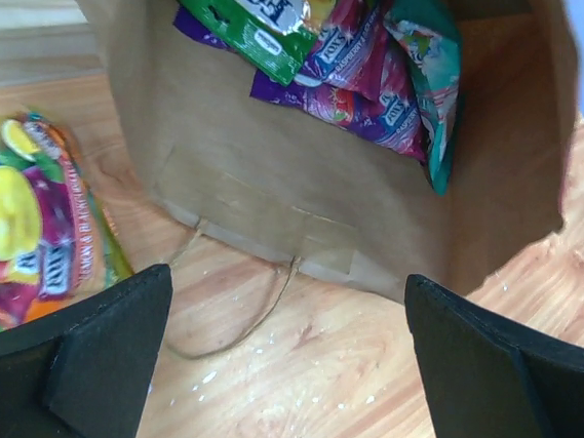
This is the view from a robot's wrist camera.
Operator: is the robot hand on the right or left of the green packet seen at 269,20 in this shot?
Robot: Right.
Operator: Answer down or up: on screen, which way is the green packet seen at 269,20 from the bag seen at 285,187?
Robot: Up.
